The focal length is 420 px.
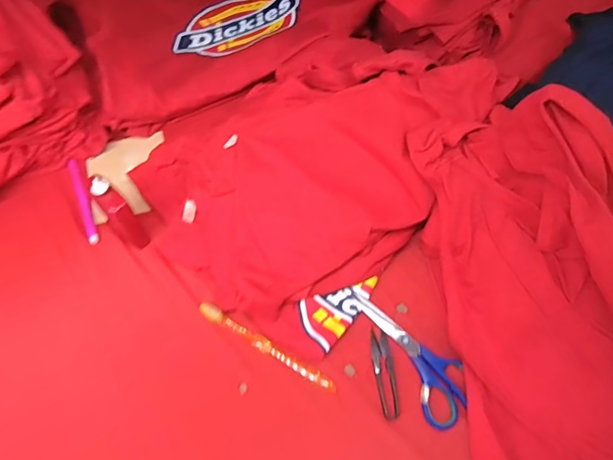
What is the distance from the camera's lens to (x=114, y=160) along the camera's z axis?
587 mm

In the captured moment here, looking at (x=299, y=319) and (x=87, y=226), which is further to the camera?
(x=87, y=226)

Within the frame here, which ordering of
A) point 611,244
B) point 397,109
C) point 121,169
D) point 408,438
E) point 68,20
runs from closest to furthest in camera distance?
point 611,244 → point 408,438 → point 397,109 → point 121,169 → point 68,20

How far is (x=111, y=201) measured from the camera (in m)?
0.45

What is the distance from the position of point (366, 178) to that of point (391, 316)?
170mm

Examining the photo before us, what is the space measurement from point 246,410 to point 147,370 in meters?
0.12

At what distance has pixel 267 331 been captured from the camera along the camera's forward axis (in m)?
0.48

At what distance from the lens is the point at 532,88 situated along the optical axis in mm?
517

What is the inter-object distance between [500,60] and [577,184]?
0.858 ft

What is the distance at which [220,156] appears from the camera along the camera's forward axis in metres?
0.48

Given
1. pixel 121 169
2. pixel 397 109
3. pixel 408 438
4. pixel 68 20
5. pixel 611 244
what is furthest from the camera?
pixel 68 20

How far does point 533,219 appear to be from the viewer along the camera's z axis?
0.47 meters

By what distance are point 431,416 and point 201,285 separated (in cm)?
30.0

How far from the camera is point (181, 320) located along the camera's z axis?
0.48 m

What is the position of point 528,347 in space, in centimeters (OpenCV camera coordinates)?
(24.0, 12.7, 45.5)

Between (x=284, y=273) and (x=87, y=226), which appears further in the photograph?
(x=87, y=226)

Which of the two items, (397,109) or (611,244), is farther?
(397,109)

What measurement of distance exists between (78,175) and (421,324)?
19.13 inches

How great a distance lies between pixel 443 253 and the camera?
494 mm

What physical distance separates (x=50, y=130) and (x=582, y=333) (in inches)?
26.04

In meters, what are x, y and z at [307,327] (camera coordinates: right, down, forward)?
(0.001, 0.111, 0.480)

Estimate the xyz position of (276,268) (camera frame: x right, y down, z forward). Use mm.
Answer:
(-33, 42, 460)

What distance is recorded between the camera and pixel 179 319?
0.48 metres
